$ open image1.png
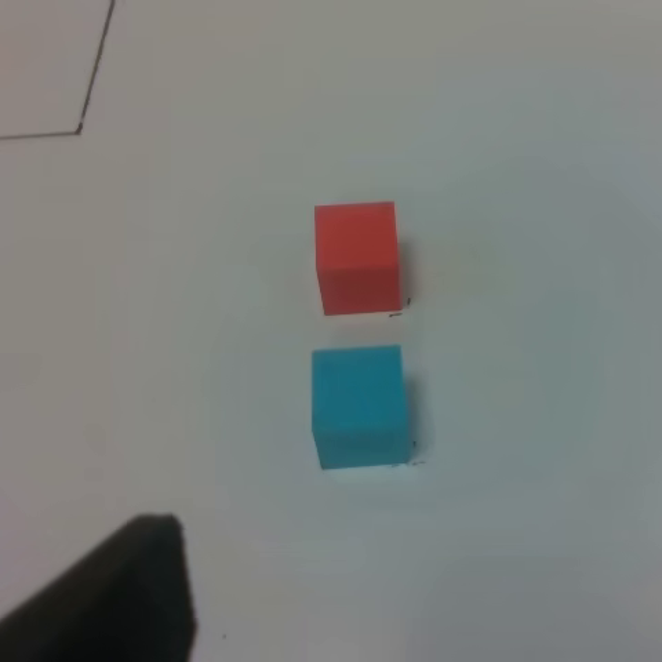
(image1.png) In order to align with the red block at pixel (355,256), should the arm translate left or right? Left
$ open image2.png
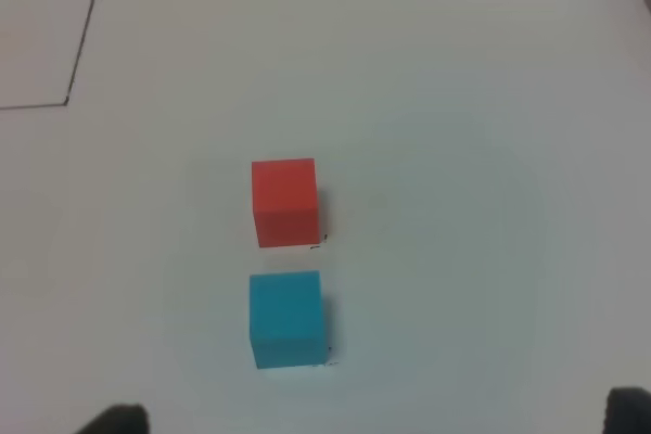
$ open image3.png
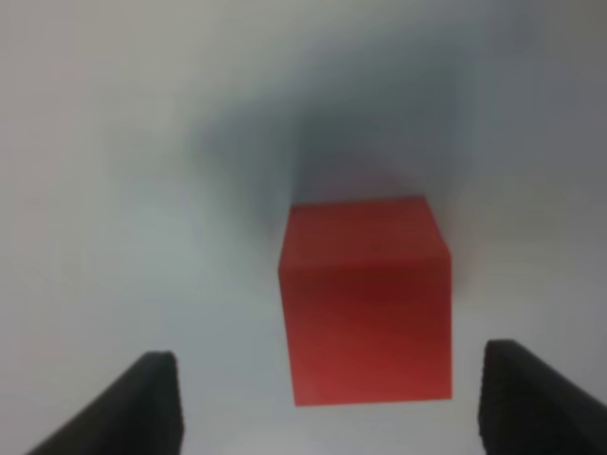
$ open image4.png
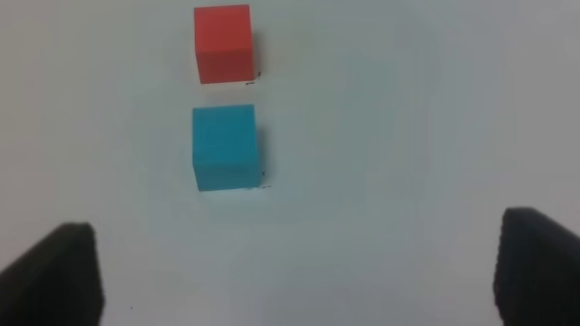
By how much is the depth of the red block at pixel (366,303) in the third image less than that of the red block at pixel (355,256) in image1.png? 27.2 cm
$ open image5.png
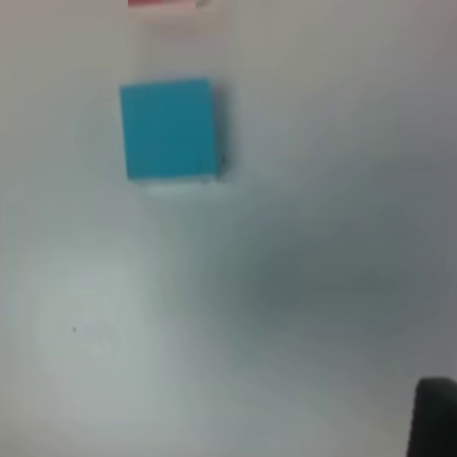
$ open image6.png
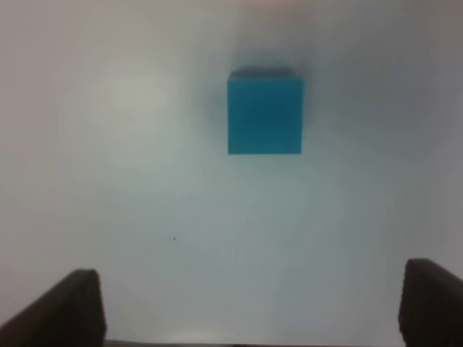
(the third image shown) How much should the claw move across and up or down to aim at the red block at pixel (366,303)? 1.0 cm right, 0.9 cm up
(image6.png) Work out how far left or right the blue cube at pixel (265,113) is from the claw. 1.5 cm right
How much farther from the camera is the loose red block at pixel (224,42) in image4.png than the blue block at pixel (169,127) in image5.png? 12.1 cm
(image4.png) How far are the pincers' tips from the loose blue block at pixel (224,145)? About 24.1 cm
